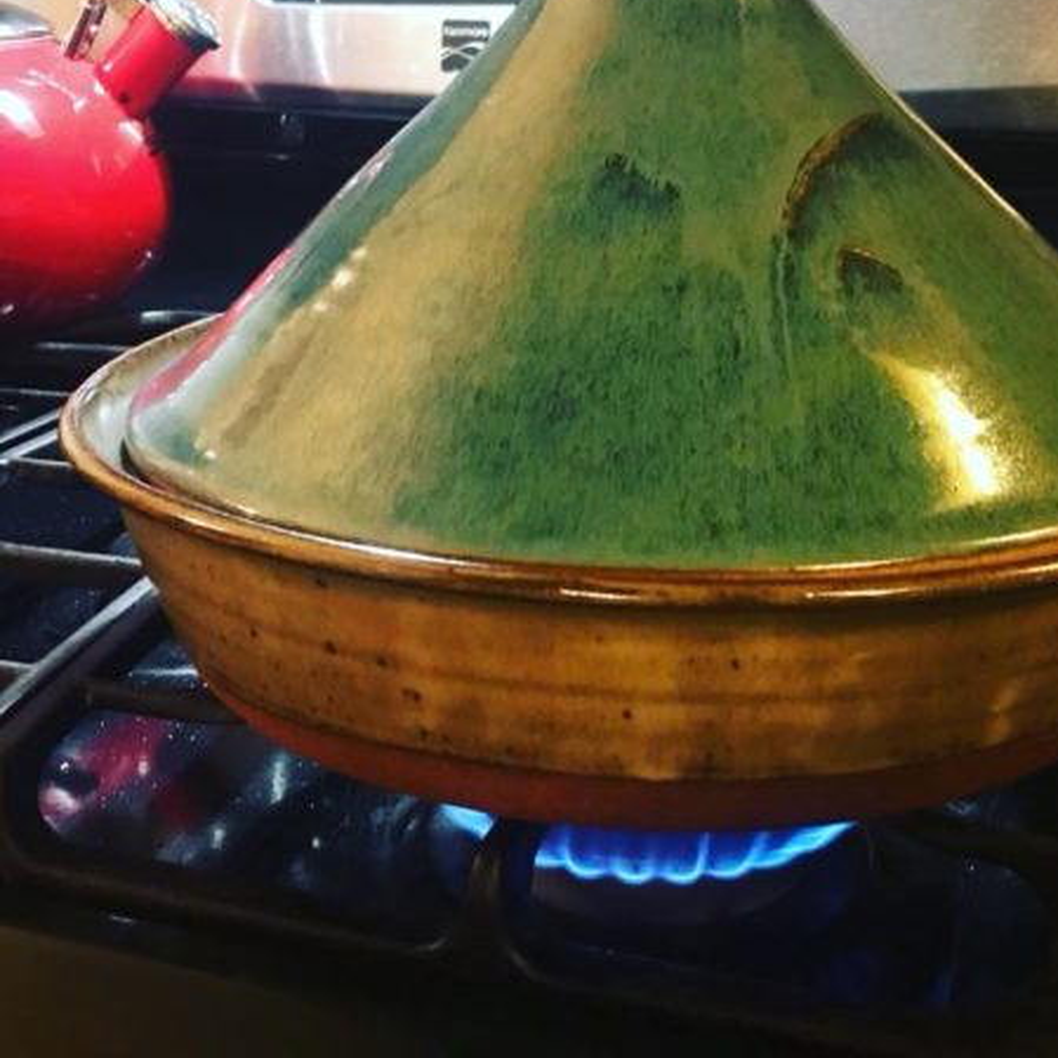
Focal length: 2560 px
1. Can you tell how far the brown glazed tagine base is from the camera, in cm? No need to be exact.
57 centimetres
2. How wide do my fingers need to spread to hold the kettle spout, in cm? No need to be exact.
3 centimetres
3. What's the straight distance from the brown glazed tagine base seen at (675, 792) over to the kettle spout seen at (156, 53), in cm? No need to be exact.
51 centimetres
